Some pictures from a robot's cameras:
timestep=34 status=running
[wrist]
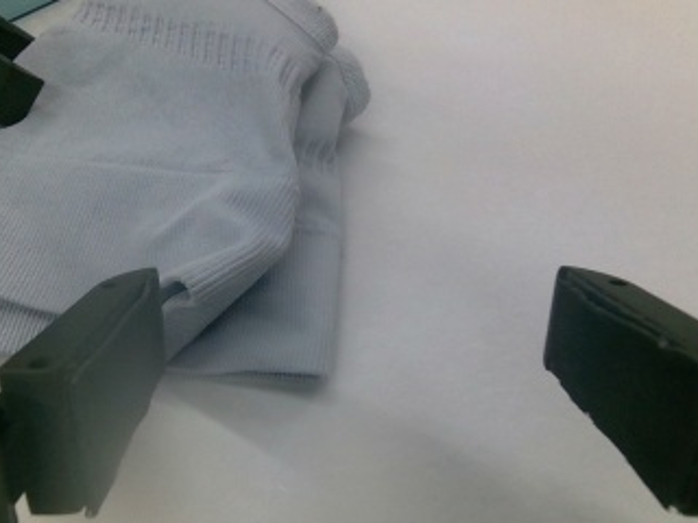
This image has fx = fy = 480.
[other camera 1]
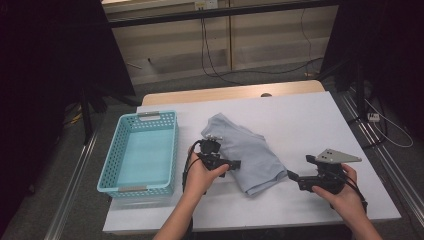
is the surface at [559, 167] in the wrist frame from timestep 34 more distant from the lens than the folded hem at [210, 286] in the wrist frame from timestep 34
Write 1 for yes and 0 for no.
1
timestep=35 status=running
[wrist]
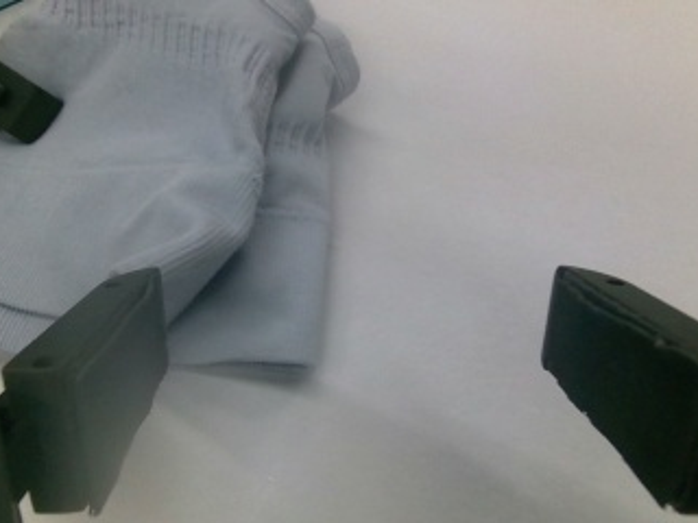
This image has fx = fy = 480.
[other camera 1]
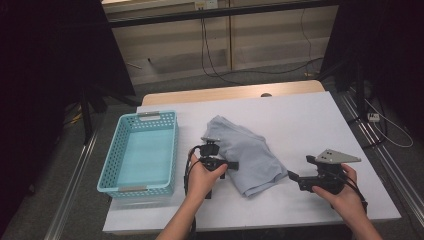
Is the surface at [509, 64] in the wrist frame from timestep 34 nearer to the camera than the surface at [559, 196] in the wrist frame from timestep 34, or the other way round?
The surface at [559, 196] in the wrist frame from timestep 34
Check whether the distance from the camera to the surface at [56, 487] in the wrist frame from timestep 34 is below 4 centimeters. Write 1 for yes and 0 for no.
0
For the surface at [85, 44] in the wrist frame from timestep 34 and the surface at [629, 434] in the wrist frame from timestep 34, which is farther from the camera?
The surface at [85, 44] in the wrist frame from timestep 34
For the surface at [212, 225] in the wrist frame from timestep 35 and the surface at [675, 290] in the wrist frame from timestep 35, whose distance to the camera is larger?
The surface at [675, 290] in the wrist frame from timestep 35
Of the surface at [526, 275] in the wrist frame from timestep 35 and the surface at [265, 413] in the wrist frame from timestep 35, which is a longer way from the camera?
The surface at [526, 275] in the wrist frame from timestep 35
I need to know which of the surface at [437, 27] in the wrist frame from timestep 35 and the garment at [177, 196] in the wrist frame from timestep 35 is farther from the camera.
The surface at [437, 27] in the wrist frame from timestep 35
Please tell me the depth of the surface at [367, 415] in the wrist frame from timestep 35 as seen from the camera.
13.6 centimeters
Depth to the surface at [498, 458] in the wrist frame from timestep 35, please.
12.9 centimeters
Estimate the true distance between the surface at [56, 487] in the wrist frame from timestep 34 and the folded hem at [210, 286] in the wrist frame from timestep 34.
6.8 centimeters
